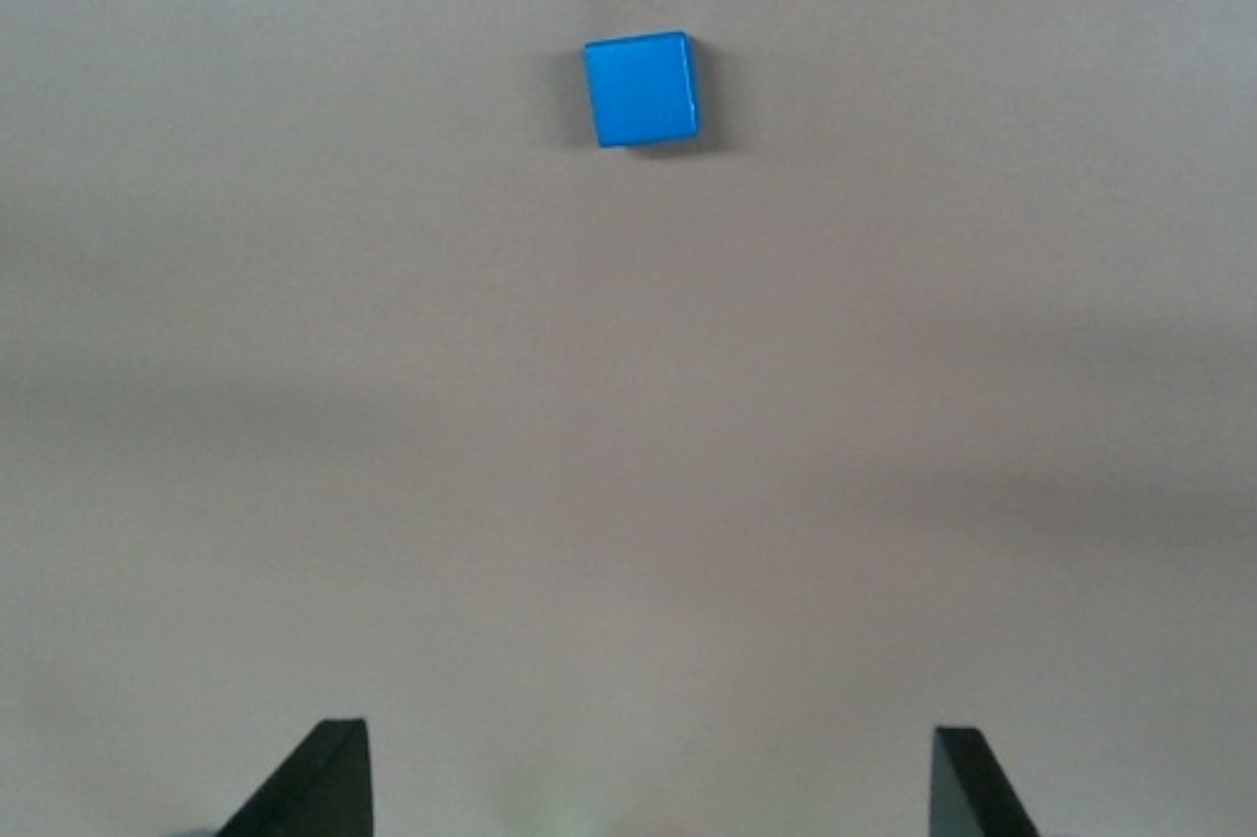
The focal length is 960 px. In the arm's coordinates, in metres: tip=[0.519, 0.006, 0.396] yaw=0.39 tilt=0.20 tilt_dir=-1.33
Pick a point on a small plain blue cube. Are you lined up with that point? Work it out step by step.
Small plain blue cube: at (638, 75)
Going straight down, the gripper lands at: (719, 289)
Error right in the image ≈ -0.036 m
Error up in the image ≈ 0.114 m
Image right, in the arm's axes = (cos(yaw), sin(yaw)) = (cos(0.39), sin(0.39)) = (0.925, 0.380)
Image up, in the arm's axes = (-sin(yaw), cos(yaw)) = (-0.380, 0.925)
Move = error right × image right + error up × image up = -0.036 × (0.925, 0.380) + 0.114 × (-0.380, 0.925) = (-0.077, 0.092) m
Goal = tip + move = (0.519, 0.006) + (-0.077, 0.092) = (0.442, 0.098) m
Length of the move = √((-0.077)² + 0.092²) = 0.120 m
Lined up (within 0.02 m)? 0.120 ≥ 0.02, so no
